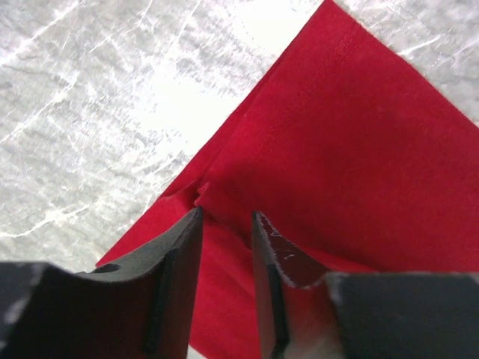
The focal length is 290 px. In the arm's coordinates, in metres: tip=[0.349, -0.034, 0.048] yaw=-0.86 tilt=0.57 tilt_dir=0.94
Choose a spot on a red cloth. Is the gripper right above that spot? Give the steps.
Red cloth: at (343, 146)
Where the gripper would land: (237, 192)
Offset right in the image ≈ 0.059 m
Offset up in the image ≈ 0.032 m
Image right, in the arm's axes = (cos(yaw), sin(yaw)) = (cos(-0.86), sin(-0.86)) = (0.652, -0.758)
Image up, in the arm's axes = (-sin(yaw), cos(yaw)) = (0.758, 0.652)
Move = offset right × image right + offset up × image up = 0.059 × (0.652, -0.758) + 0.032 × (0.758, 0.652) = (0.063, -0.024) m
Target = tip + move = (0.349, -0.034) + (0.063, -0.024) = (0.412, -0.058) m
Length of the move = √(0.063² + (-0.024)²) = 0.067 m
Lined up (within 0.02 m)? 0.067 ≥ 0.02, so no
